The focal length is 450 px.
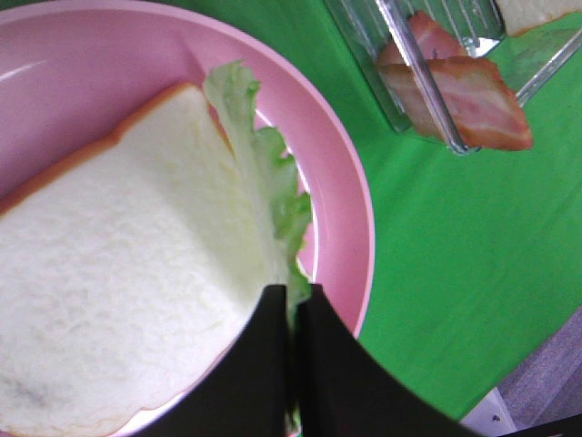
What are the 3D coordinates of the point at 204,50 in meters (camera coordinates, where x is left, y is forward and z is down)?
(0.032, 0.169, -0.056)

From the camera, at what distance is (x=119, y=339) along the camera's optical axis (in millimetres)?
170

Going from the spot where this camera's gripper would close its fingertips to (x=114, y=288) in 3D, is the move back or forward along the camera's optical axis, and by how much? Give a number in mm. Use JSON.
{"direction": "forward", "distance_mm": 43}

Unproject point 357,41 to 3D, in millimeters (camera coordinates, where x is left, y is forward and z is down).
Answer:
(-34, 225, -78)

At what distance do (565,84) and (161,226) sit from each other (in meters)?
0.287

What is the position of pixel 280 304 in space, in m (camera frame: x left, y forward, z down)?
(0.002, 0.103, 0.024)

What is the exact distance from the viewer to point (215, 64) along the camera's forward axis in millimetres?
175

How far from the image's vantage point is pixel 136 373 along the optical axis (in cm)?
17.7

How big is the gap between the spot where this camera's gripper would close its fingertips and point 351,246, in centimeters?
10.2

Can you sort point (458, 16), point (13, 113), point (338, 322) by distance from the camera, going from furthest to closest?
point (458, 16), point (13, 113), point (338, 322)

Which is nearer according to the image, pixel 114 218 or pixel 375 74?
pixel 114 218

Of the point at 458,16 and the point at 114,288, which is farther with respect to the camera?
the point at 458,16

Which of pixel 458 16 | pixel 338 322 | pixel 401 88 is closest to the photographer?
pixel 338 322

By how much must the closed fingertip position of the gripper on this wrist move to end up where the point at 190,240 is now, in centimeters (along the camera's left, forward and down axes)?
(3.8, 5.4, -1.5)

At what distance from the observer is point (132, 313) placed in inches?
6.67

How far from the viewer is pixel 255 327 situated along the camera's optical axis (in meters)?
0.093

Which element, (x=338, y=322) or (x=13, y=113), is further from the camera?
(x=13, y=113)

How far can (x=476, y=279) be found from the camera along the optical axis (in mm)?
300

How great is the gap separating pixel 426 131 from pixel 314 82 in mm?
60

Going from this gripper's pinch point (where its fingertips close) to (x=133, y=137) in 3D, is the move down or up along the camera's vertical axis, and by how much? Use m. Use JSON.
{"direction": "up", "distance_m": 0.053}

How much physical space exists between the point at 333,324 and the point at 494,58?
0.749 feet

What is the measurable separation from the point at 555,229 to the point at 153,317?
0.292 metres

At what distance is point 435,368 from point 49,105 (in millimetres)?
268

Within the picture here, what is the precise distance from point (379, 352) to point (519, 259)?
0.127m

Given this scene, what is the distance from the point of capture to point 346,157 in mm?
201

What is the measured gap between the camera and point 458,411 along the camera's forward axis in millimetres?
316

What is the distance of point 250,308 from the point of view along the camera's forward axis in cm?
19.5
